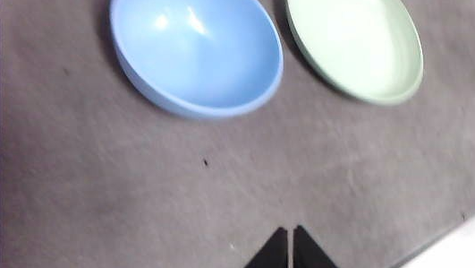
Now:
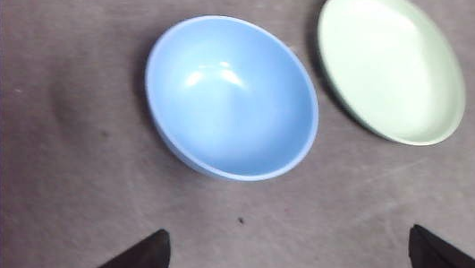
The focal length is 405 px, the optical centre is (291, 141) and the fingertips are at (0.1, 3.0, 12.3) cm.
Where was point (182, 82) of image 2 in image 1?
[149, 23]
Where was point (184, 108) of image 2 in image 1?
[150, 46]
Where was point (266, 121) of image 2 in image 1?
[232, 67]
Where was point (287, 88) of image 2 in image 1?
[253, 35]
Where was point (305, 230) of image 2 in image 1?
[270, 175]
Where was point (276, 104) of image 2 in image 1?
[242, 51]
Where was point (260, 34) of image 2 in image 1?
out of view
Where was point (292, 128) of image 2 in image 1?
[257, 71]
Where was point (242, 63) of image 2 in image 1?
[209, 11]
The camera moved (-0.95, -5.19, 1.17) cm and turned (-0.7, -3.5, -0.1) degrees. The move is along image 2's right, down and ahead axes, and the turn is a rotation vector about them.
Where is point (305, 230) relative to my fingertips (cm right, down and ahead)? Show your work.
Same point in image 1: (270, 175)
Lens distortion: small
Without the rotation = (270, 175) rotated by (0.7, 3.5, 0.1) degrees = (295, 170)
Parallax in y = 170 - 230 = -60 px
Pixels from centre = 170 - 141 = 29 px
Depth = (focal length * move down - pixels from centre * move ahead) / parallax = (405 * (-5.19) - 29 * 1.17) / (-60) = (-2101.95 - 33.93) / (-60) = -2135.88 / (-60) = 35.6 cm
Right of the camera = (x - centre x) * depth / focal length = (305 - 291) * 35.6 / 405 = 1.2 cm
Down from the camera = (y - centre y) * depth / focal length = (230 - 141) * 35.6 / 405 = 7.8 cm
Offset = (right, down, depth) - fingertips = (1.2, 7.8, 35.6) - (0.1, 3.0, 12.3) = (1.1, 4.8, 23.3) cm
Between the fingers? no
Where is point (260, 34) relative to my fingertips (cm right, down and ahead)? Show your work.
Same point in image 1: out of view, so can't triangulate
Depth ≈ 34.5 cm
Right of the camera = (x - centre x) * depth / focal length = (260 - 291) * 34.5 / 405 = -2.6 cm
Down from the camera = (y - centre y) * depth / focal length = (34 - 141) * 34.5 / 405 = -9.1 cm
Offset = (right, down, depth) - fingertips = (-2.6, -9.1, 34.5) - (0.1, 3.0, 12.3) = (-2.7, -12.1, 22.2) cm
Between the fingers? no
